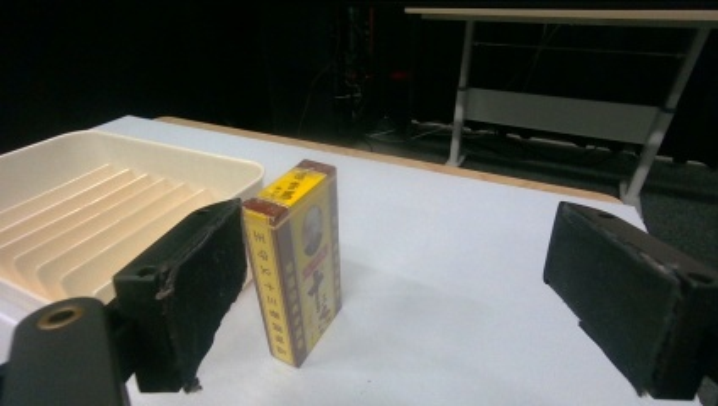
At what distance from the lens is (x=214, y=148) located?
549 millimetres

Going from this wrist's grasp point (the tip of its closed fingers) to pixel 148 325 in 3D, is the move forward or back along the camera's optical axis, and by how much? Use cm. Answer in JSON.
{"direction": "back", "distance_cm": 5.0}

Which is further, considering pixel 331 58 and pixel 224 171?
pixel 331 58

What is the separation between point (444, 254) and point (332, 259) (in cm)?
13.0

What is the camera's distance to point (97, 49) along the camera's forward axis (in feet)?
3.02

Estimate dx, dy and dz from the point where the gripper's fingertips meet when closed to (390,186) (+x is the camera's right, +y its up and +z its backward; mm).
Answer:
(29, 25, -324)

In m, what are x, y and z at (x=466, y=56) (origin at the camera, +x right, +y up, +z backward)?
(0.454, 0.614, -1.541)

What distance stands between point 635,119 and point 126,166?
5.807ft

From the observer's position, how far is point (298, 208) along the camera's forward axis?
189mm

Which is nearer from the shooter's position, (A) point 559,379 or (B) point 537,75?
(A) point 559,379

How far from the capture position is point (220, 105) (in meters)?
1.39

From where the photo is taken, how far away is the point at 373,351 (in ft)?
0.82

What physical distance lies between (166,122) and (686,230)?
2020mm

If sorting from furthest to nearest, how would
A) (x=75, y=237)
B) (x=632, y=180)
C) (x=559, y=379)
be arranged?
(x=632, y=180) → (x=75, y=237) → (x=559, y=379)

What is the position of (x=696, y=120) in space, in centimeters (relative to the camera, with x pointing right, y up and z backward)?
(158.1, 38.2, -170.8)

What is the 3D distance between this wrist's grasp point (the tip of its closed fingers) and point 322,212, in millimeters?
104

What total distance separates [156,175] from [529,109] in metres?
1.68

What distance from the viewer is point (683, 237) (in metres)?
1.55

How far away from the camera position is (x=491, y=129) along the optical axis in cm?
211.8

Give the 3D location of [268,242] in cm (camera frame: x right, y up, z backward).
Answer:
(-4.5, -2.0, -18.3)

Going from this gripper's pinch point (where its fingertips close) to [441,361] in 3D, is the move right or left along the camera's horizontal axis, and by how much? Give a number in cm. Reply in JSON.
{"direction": "right", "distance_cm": 4.6}

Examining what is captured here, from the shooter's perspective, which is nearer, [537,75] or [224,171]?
[224,171]

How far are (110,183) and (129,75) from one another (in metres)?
0.87

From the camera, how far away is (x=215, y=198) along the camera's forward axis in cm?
31.2

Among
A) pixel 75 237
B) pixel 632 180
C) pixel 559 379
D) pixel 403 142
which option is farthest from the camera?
pixel 403 142

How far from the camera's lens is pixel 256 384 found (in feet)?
0.76

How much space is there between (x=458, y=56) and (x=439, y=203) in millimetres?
1519
